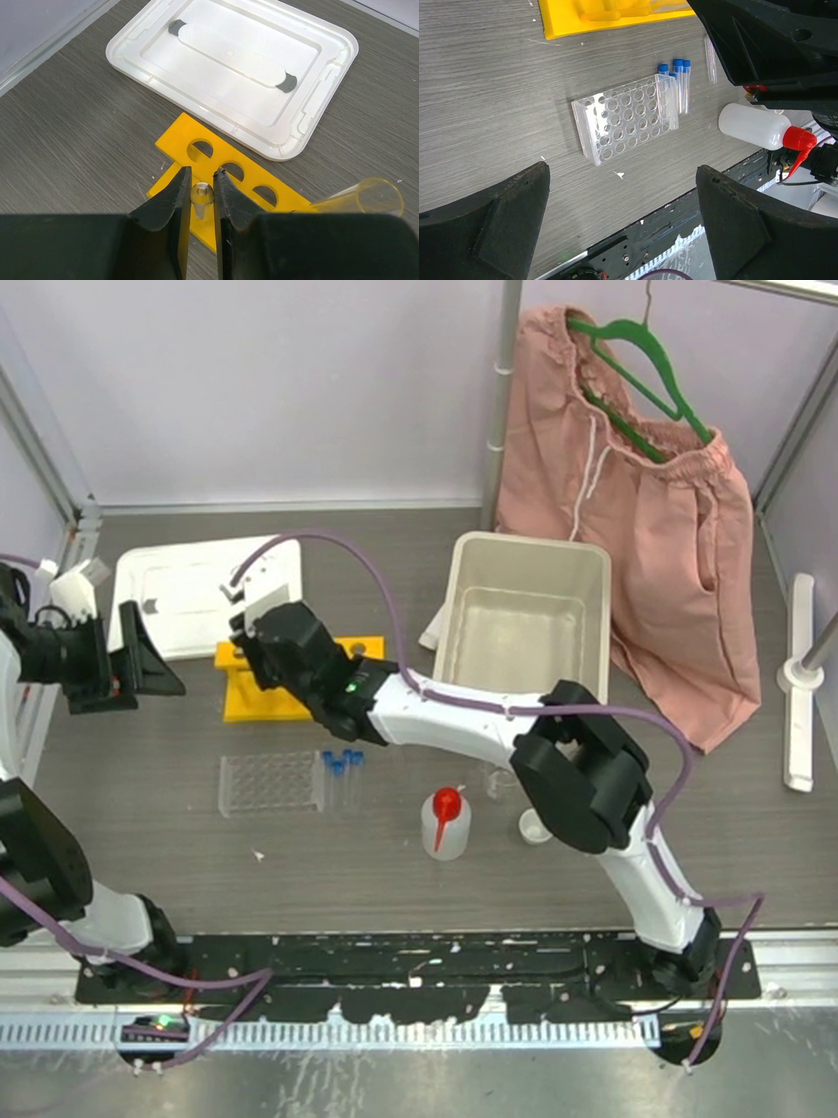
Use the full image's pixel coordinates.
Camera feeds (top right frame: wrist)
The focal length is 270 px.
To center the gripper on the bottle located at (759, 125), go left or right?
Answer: right
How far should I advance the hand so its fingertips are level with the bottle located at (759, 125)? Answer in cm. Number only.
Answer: 19.5
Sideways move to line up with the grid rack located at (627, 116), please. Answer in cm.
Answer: right by 0.4
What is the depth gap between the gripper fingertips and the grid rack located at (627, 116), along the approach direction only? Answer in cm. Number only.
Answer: 16.2
